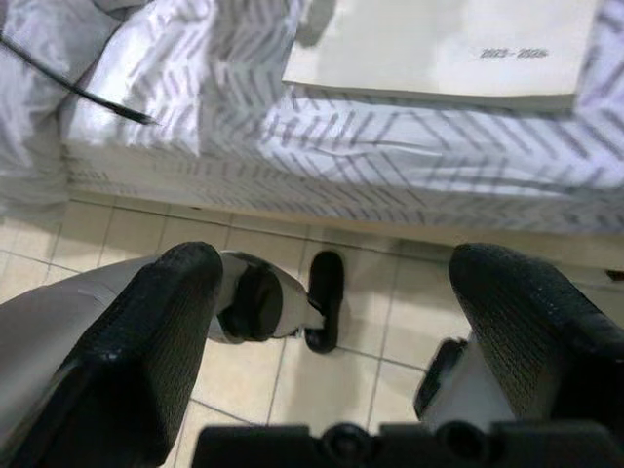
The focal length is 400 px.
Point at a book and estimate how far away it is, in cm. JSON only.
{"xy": [512, 54], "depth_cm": 25.3}
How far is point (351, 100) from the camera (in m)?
0.301
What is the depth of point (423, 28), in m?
0.276
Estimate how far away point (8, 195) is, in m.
0.596
